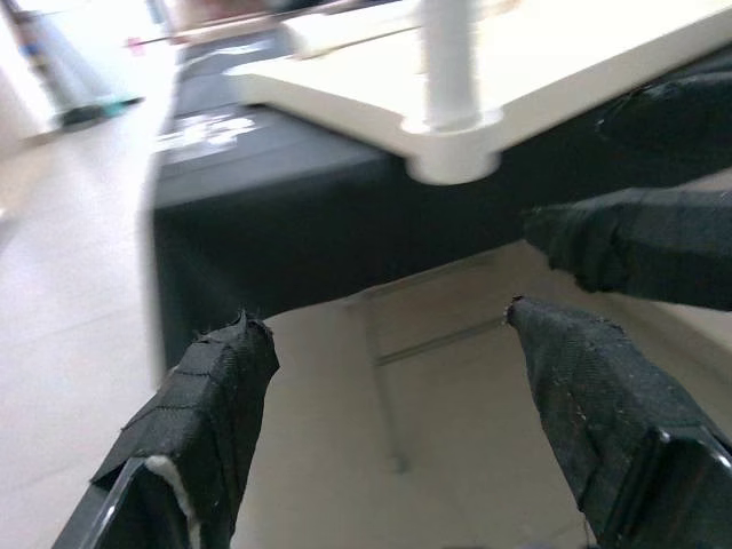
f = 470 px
Prompt: Distance between the surface at [211, 500] and the surface at [204, 380] please
Answer in centimeters. Answer in JSON.
Response: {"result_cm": 1.8}

Prompt: How far does the surface at [434, 187] sit from the surface at [164, 267] (centimeters)? Answer in JSON.
Response: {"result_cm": 16.3}

Prompt: From the camera, how far is the surface at [211, 500] (centimeters)? Answer in JSON.
Response: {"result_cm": 6.9}

Prompt: Which of the two, the surface at [364, 193] or the surface at [435, 73], is further from the camera? Answer in JSON.
Response: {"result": "surface at [364, 193]"}

Prompt: What is the depth value of the surface at [204, 380] (centimeters)? Answer in JSON.
Response: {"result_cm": 7.3}

